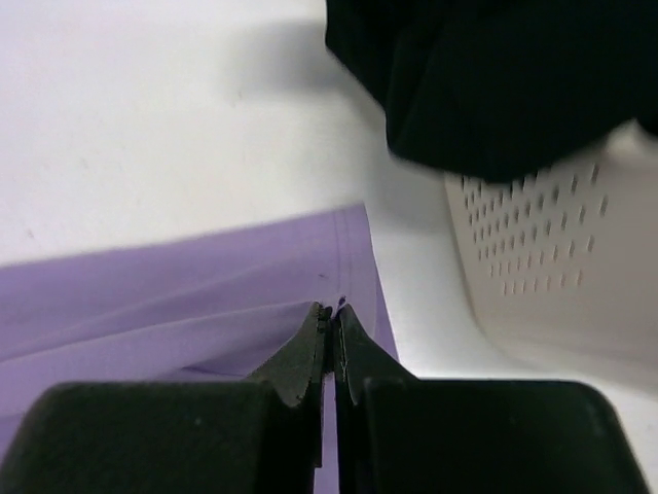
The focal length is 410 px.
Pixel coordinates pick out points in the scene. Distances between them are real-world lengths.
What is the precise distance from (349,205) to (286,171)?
4.8 centimetres

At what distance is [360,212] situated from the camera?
0.879 ft

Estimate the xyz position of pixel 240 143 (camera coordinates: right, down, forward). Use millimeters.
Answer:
(-64, -72, 274)

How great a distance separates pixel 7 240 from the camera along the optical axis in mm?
257

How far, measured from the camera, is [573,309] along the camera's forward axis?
0.499 ft

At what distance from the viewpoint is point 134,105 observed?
276 mm

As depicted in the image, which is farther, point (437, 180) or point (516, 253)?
point (437, 180)

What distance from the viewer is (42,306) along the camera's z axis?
24.7cm

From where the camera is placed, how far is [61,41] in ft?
0.925

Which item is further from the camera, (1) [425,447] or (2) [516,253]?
(2) [516,253]

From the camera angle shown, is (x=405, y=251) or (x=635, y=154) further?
(x=405, y=251)

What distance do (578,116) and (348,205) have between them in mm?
169

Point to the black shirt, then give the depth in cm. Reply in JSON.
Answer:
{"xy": [494, 72], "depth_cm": 12.0}

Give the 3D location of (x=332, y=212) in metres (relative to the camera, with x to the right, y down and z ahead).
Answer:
(-0.001, -0.025, 0.267)

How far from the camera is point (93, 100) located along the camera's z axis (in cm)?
27.5

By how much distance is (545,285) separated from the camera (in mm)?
166

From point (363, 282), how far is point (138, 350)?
14.4cm

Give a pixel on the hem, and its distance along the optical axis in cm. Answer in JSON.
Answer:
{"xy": [206, 288], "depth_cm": 25.4}

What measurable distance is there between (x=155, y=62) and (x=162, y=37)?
0.020 m
